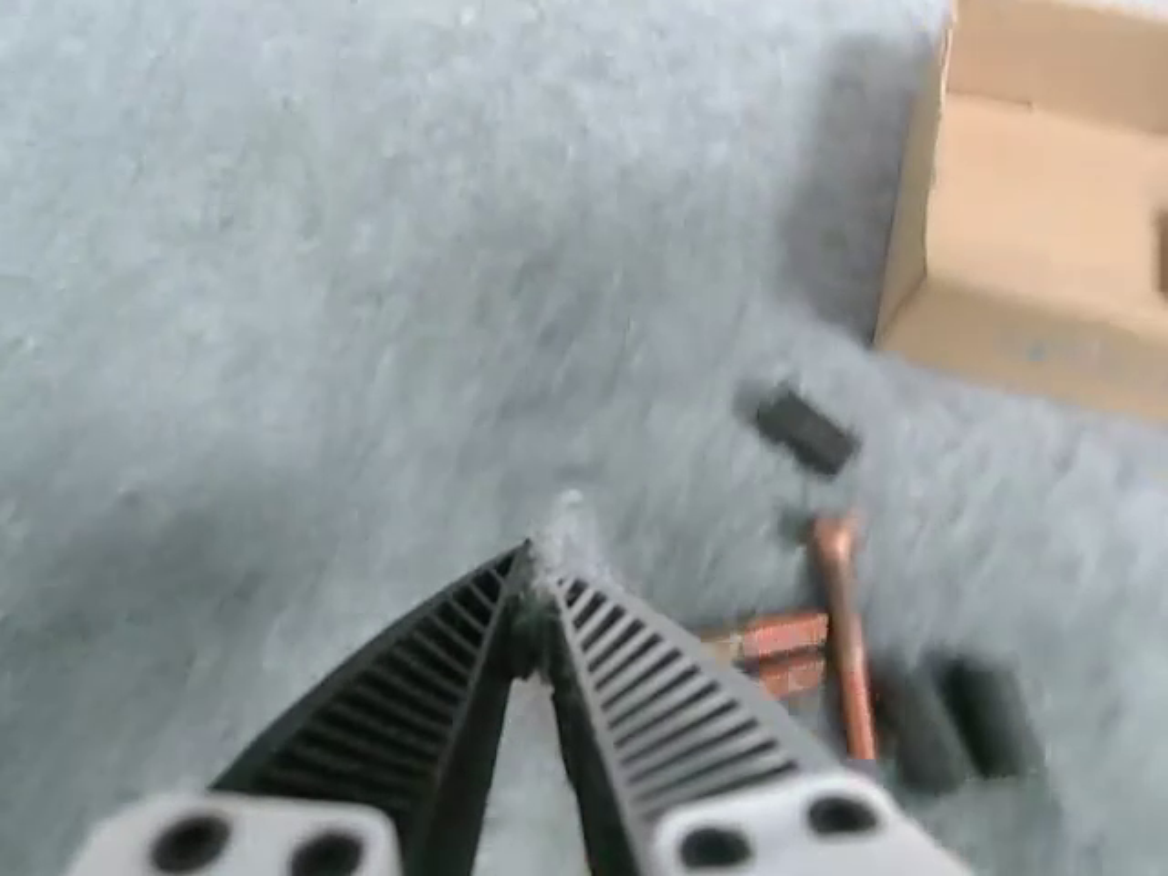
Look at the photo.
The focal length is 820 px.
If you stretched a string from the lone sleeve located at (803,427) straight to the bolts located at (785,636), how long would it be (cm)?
approximately 6.7 centimetres
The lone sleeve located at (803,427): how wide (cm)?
approximately 1.6 centimetres
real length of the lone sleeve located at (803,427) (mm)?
approximately 33 millimetres
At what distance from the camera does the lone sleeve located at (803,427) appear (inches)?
approximately 10.5 inches
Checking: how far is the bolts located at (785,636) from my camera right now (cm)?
approximately 24.1 centimetres
